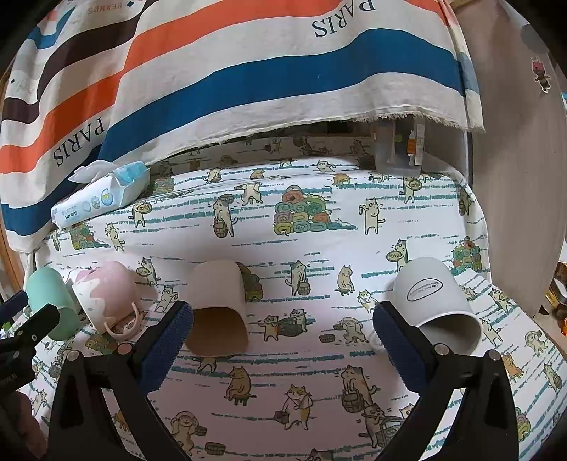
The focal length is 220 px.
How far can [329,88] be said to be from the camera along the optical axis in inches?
9.87

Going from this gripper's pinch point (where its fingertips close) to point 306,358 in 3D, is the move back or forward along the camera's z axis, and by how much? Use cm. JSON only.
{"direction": "forward", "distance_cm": 6.2}

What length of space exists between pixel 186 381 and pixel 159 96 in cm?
39.1

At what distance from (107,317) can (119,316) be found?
2.3 cm

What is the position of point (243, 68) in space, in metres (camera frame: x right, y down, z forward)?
(-0.056, -0.238, 0.230)

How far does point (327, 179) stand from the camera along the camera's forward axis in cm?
26.6

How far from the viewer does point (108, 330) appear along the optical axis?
0.196 meters

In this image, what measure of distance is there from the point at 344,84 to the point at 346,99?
2.4 cm

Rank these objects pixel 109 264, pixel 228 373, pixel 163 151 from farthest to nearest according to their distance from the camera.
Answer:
pixel 163 151, pixel 109 264, pixel 228 373

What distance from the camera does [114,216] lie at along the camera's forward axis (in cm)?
26.0

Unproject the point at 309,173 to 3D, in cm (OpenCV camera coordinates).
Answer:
(3.9, -10.1, 32.2)

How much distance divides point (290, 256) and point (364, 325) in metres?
0.132

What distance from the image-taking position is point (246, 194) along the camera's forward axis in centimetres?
26.3

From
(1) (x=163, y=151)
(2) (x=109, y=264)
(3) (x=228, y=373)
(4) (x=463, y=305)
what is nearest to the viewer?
(4) (x=463, y=305)

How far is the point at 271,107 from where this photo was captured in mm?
263

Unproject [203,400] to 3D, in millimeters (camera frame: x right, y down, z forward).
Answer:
(-72, 145, 147)

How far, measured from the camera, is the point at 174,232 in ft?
0.896

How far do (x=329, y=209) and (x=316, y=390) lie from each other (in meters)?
0.210

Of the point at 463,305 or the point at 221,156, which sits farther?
the point at 221,156

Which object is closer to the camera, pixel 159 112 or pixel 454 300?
pixel 454 300

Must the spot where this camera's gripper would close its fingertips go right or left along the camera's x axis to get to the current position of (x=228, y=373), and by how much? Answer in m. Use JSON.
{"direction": "left", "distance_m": 0.055}

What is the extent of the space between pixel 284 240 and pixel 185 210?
0.137 m

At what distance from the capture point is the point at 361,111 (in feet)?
0.760

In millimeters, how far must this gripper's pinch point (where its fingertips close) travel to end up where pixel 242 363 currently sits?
115

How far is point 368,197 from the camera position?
0.271 metres

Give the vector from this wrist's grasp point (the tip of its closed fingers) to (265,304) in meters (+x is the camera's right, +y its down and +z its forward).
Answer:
(-0.025, 0.050, 0.150)

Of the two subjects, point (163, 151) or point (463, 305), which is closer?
point (463, 305)
